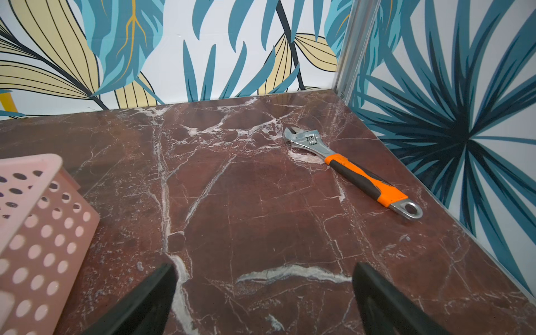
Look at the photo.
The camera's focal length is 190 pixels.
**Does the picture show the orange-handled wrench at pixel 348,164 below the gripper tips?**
No.

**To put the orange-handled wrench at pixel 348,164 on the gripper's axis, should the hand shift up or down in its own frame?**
Down.

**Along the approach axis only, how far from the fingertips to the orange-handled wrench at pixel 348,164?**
16.8cm.

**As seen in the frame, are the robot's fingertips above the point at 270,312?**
Yes.

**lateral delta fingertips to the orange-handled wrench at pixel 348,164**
Right by 11.4cm.

